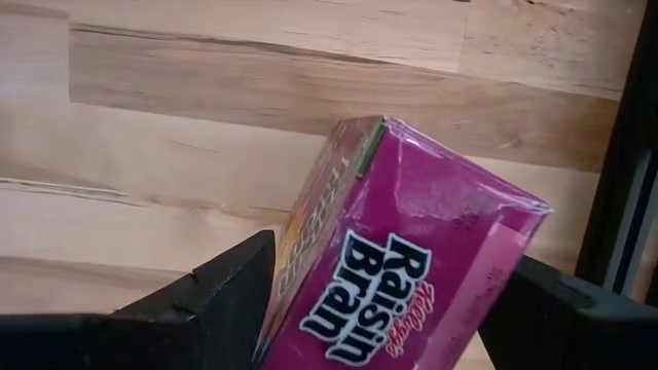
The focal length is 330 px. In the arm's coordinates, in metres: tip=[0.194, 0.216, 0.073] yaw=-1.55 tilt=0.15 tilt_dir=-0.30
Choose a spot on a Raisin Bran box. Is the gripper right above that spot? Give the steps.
Raisin Bran box: at (409, 230)
Where the gripper would land: (367, 242)
Error right in the image: about 0.003 m
Error up in the image: about 0.018 m
Image right, in the arm's axes = (cos(yaw), sin(yaw)) = (cos(-1.55), sin(-1.55)) = (0.021, -1.000)
Image up, in the arm's axes = (-sin(yaw), cos(yaw)) = (1.000, 0.021)
Move = error right * image right + error up * image up = 0.003 * (0.021, -1.000) + 0.018 * (1.000, 0.021) = (0.018, -0.003) m
Target = tip + move = (0.194, 0.216) + (0.018, -0.003) = (0.212, 0.213) m
Distance to move = sqrt(0.018^2 + (-0.003)^2) = 0.018 m
Lined up (within 0.02 m)? 0.018 < 0.02, so yes
